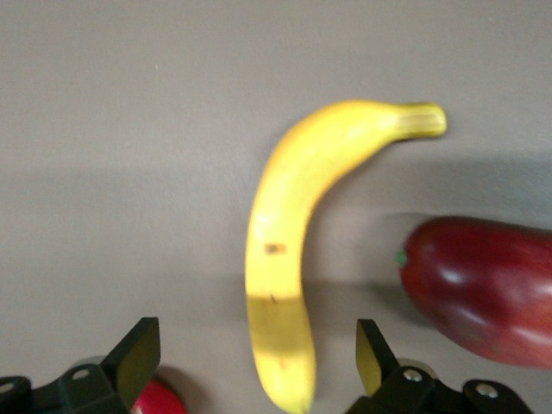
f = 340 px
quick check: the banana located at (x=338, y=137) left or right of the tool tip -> Right.
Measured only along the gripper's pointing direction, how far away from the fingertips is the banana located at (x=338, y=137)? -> About 0.012 metres.
